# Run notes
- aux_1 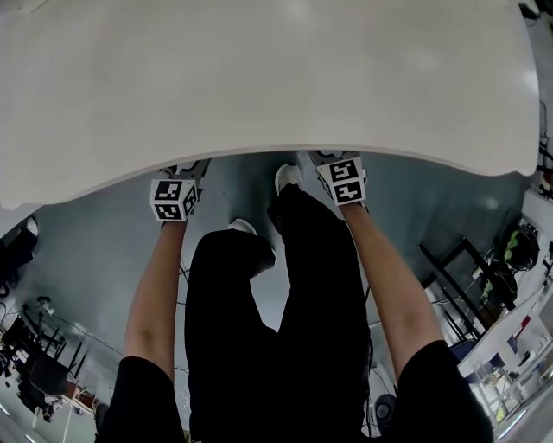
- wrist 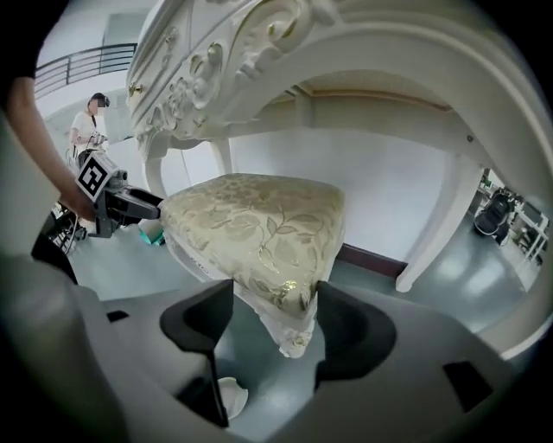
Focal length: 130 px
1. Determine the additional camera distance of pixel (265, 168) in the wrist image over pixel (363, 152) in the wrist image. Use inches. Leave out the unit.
9.4
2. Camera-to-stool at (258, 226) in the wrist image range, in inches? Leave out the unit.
4.5
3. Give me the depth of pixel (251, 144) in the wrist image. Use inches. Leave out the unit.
21.1
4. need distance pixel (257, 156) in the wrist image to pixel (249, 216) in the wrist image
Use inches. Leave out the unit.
20.7
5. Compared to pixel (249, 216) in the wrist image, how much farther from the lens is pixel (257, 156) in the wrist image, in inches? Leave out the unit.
17.1
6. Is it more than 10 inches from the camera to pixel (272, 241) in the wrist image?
no
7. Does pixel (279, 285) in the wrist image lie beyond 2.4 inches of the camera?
yes
